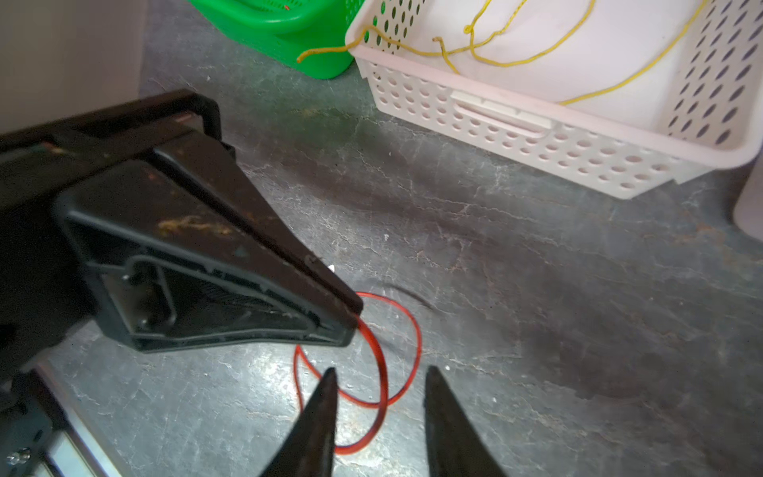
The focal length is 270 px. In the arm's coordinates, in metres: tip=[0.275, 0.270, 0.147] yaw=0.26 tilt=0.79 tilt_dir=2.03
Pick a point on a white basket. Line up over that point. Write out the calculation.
White basket: pixel (676, 126)
Going straight down, the gripper lands at: (409, 352)
Offset right in the image ~ 0.205 m
Offset up in the image ~ 0.150 m
Image right, in the arm's axes = (cos(yaw), sin(yaw)) = (cos(0.26), sin(0.26)) = (0.966, 0.257)
Image up, in the arm's axes = (-sin(yaw), cos(yaw)) = (-0.257, 0.966)
Move = offset right * image right + offset up * image up = 0.205 * (0.966, 0.257) + 0.150 * (-0.257, 0.966) = (0.159, 0.198) m
New position = tip + move = (0.275, 0.270) + (0.159, 0.198) = (0.434, 0.468) m
Length of the move = sqrt(0.159**2 + 0.198**2) = 0.254 m
Lined up before moving (within 0.02 m)? 0.254 >= 0.02, so no
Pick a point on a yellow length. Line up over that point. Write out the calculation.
Yellow length: pixel (632, 78)
Going straight down, the gripper lands at: (409, 352)
Offset right in the image ~ 0.204 m
Offset up in the image ~ 0.214 m
Image right, in the arm's axes = (cos(yaw), sin(yaw)) = (cos(0.26), sin(0.26)) = (0.966, 0.257)
Image up, in the arm's axes = (-sin(yaw), cos(yaw)) = (-0.257, 0.966)
Move = offset right * image right + offset up * image up = 0.204 * (0.966, 0.257) + 0.214 * (-0.257, 0.966) = (0.142, 0.259) m
New position = tip + move = (0.275, 0.270) + (0.142, 0.259) = (0.417, 0.529) m
Length of the move = sqrt(0.142**2 + 0.259**2) = 0.295 m
Lined up before moving (within 0.02 m)? 0.295 >= 0.02, so no
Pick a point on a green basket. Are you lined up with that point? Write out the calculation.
Green basket: pixel (282, 32)
Going straight down, the gripper lands at: (409, 352)
Offset right in the image ~ -0.085 m
Offset up in the image ~ 0.224 m
Image right, in the arm's axes = (cos(yaw), sin(yaw)) = (cos(0.26), sin(0.26)) = (0.966, 0.257)
Image up, in the arm's axes = (-sin(yaw), cos(yaw)) = (-0.257, 0.966)
Move = offset right * image right + offset up * image up = -0.085 * (0.966, 0.257) + 0.224 * (-0.257, 0.966) = (-0.140, 0.195) m
New position = tip + move = (0.275, 0.270) + (-0.140, 0.195) = (0.135, 0.465) m
Length of the move = sqrt((-0.140)**2 + 0.195**2) = 0.240 m
Lined up (within 0.02 m)? 0.240 >= 0.02, so no
